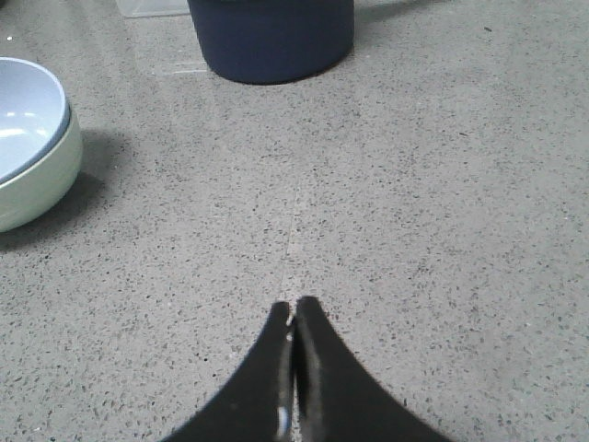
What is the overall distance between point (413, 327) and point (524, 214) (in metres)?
0.110

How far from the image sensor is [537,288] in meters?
0.249

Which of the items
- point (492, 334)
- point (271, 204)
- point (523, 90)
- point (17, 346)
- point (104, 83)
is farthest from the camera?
point (104, 83)

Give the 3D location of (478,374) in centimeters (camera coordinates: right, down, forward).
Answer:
(9.0, 7.9, 22.1)

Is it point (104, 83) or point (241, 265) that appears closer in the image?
point (241, 265)

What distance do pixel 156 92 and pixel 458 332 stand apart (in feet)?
1.146

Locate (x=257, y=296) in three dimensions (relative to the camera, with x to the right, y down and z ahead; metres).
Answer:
(-0.020, 0.051, 0.266)

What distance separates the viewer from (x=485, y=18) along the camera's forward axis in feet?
1.539

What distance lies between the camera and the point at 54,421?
23.0cm

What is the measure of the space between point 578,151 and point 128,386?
1.065 ft

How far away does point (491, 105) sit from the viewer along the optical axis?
0.366 meters

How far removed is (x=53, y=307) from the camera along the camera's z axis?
11.00 inches

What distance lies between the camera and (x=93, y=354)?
0.831ft

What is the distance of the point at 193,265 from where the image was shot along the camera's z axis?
28.8 centimetres

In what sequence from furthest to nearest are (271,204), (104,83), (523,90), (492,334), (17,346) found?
(104,83)
(523,90)
(271,204)
(17,346)
(492,334)

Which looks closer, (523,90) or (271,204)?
(271,204)

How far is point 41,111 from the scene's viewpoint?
35.7 cm

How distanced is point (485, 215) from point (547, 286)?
57 mm

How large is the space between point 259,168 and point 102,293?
14.1cm

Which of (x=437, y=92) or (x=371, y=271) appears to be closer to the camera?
(x=371, y=271)

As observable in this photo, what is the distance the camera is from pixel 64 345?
26.0 centimetres

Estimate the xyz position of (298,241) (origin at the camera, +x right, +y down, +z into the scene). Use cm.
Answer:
(0.5, 2.0, 29.2)
